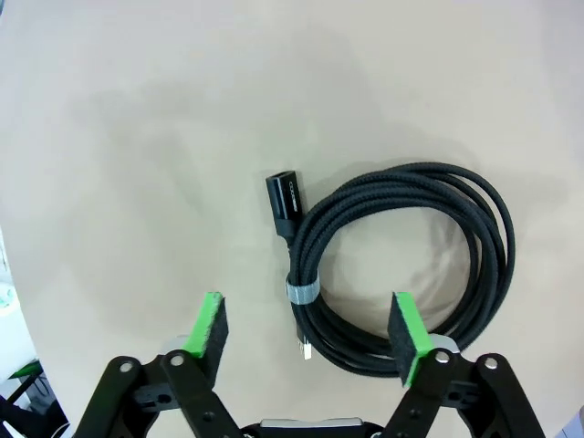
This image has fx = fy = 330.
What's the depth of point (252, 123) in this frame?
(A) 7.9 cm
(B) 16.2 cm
B

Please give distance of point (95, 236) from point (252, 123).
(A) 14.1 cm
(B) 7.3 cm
A

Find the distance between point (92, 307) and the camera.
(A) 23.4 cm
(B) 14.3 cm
A

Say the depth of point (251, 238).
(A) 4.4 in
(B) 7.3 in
B

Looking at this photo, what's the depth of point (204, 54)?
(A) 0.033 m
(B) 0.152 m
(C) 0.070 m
B

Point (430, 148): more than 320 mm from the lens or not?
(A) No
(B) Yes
A

